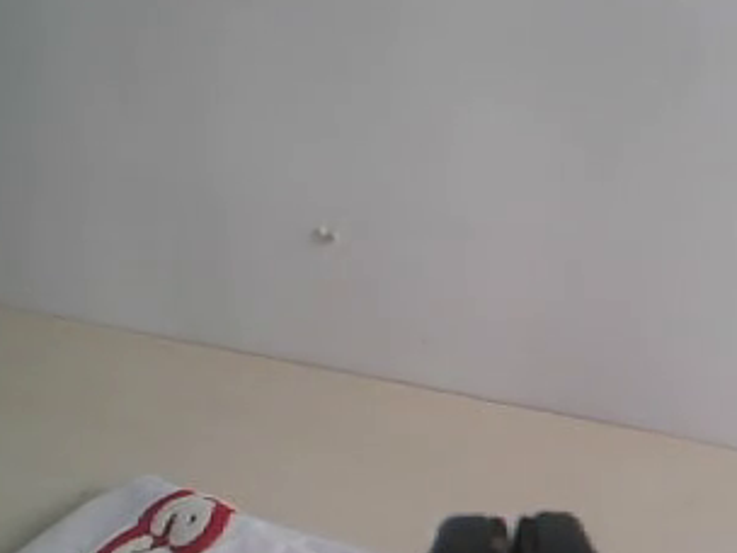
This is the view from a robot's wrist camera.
Query: How far is the surface at x=362, y=107 from the surface at x=396, y=83 in centimeters? Round it.
Result: 3
Query: What's the depth of the surface at x=362, y=107 in this frame in centimeters? Round it.
Result: 83
Query: If you stretched a string from the surface at x=258, y=151 straight to the surface at x=161, y=117, how long would it be in centimeters? Round it.
Result: 8
